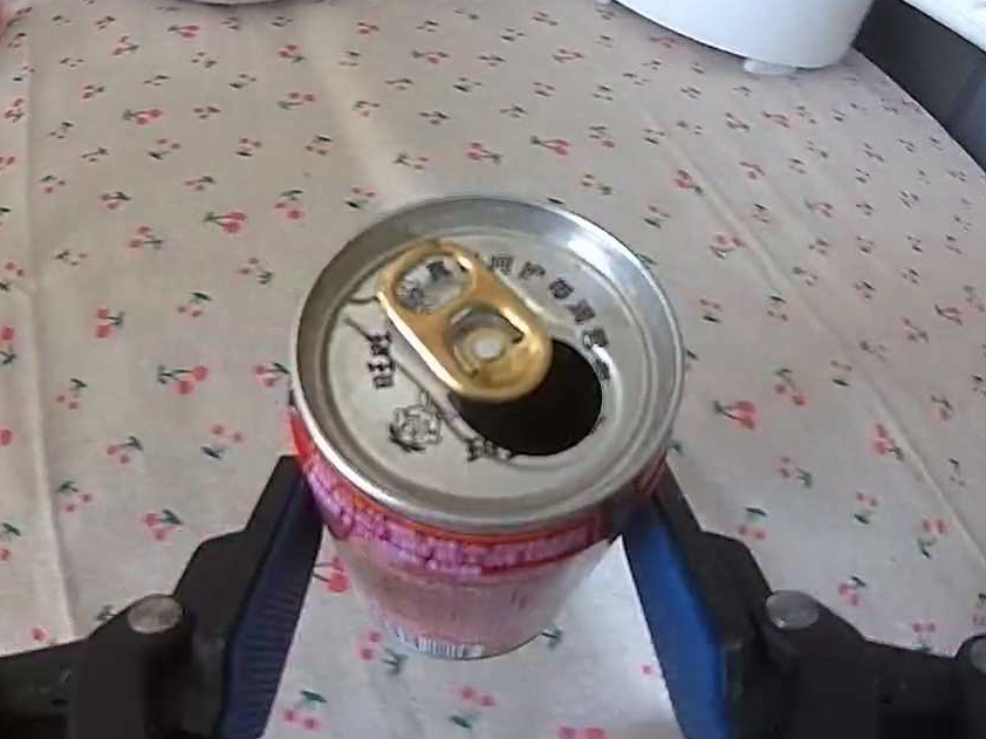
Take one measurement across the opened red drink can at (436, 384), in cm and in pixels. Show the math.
True size ~ 4.9 cm
Edge pixels: (312, 289), (622, 528)
Apparent size = sqrt((622 - 312)**2 + (528 - 289)**2) = 391 px
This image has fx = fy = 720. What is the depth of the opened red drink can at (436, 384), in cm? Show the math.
Depth = focal length * true size / apparent size = 720 * 4.9 / 391 = 9.0 cm
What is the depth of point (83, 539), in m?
0.194
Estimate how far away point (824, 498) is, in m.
0.221
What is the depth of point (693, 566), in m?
0.084
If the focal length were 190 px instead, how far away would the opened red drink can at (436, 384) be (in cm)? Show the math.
Depth = focal length * true size / apparent size = 190 * 4.9 / 391 = 2.4 cm
